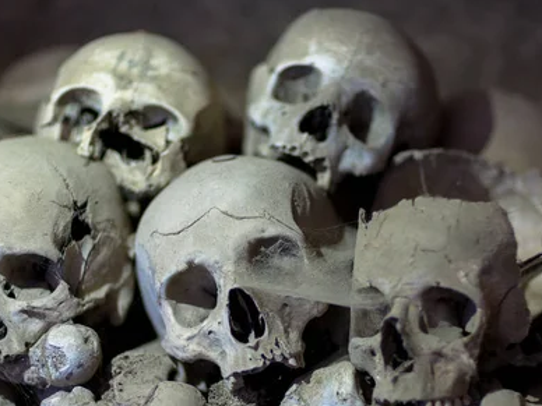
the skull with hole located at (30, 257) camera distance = 0.84 m.
